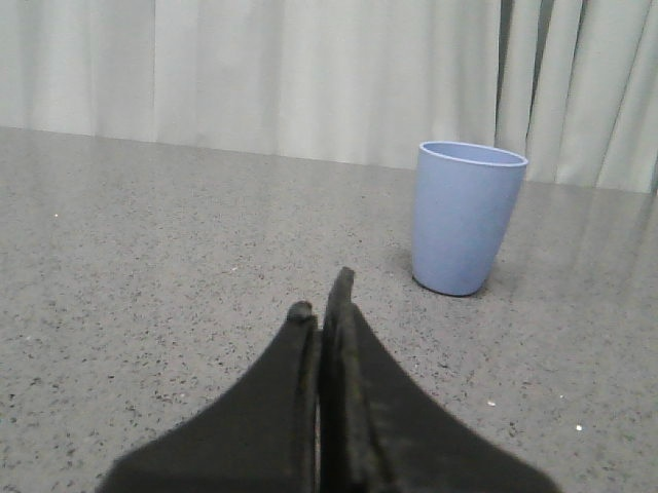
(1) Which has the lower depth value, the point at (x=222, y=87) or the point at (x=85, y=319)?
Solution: the point at (x=85, y=319)
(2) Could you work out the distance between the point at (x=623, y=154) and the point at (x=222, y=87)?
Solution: 63.6 centimeters
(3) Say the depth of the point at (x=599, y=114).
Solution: 78.3 centimeters
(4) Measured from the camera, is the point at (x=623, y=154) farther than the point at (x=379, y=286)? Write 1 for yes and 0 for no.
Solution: 1
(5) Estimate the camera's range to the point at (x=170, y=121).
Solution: 75.8 centimeters
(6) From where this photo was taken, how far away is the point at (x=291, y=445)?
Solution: 6.3 centimeters
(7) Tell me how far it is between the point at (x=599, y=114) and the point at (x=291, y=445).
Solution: 85.7 centimeters
